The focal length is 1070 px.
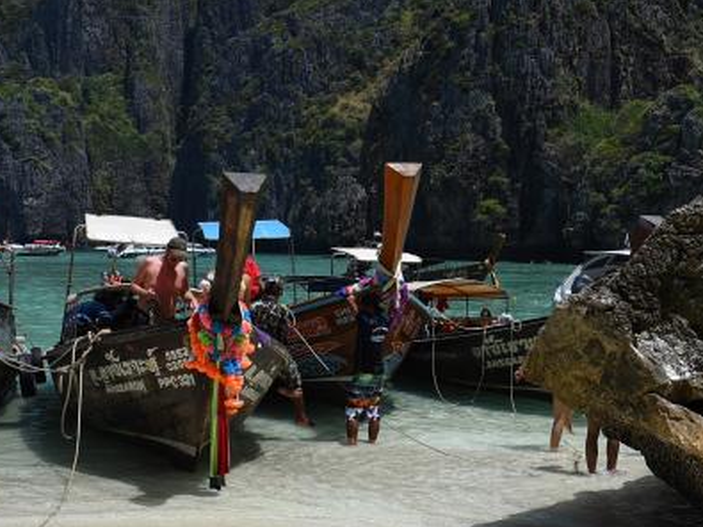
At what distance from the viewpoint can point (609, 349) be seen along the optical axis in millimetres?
6974

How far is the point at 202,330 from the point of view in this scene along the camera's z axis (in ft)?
31.4

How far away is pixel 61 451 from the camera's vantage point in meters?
11.8

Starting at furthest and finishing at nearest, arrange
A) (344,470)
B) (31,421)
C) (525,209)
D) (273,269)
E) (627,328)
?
(525,209) > (273,269) > (31,421) > (344,470) > (627,328)

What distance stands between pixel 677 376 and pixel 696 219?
3.29 ft

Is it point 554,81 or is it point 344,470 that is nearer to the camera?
point 344,470

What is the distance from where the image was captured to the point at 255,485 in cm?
1046

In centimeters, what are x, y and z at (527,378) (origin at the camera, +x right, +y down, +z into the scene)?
(121, 79, 749)

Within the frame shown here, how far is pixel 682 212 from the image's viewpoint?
7029 millimetres

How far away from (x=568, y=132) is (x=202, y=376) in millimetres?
63533

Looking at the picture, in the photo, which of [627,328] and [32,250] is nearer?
[627,328]

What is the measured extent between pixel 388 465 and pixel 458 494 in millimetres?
1476

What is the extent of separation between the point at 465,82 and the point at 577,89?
314 inches

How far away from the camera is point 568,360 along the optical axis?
23.7 ft

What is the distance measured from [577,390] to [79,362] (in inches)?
226

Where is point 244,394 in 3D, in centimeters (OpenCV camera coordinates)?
(-109, 132, 1084)

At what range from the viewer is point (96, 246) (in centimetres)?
1680

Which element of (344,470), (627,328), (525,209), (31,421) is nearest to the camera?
(627,328)

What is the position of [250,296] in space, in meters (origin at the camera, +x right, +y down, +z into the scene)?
(-1.01, 0.32, 10.55)

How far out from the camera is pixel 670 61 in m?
73.2

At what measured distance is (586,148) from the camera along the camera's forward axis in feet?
227

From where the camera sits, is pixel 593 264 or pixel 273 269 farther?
pixel 273 269

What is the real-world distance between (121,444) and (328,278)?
6926 mm
